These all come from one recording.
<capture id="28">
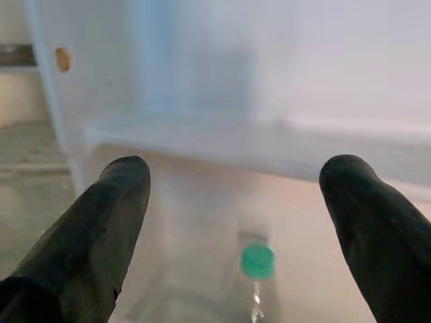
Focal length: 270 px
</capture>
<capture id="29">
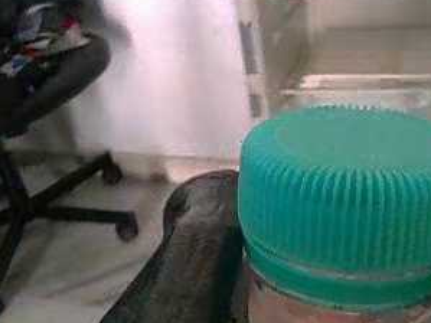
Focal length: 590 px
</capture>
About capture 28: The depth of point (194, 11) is 17.2 centimetres.
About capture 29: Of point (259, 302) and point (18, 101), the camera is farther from point (18, 101).
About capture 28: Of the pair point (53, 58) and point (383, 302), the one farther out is point (53, 58).
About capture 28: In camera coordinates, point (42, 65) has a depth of 14.9 centimetres.
